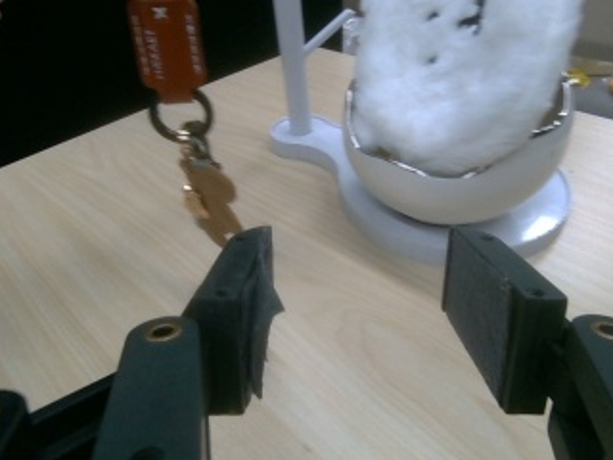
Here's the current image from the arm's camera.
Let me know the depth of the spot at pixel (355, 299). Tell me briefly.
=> That's 248 mm.
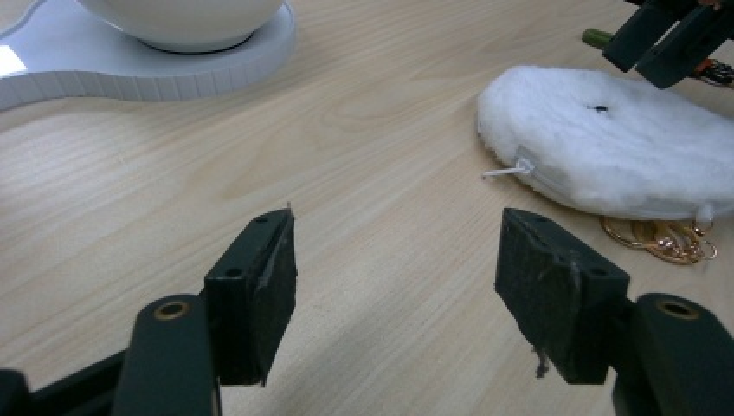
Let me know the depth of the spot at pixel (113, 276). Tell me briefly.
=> That's 141 mm.
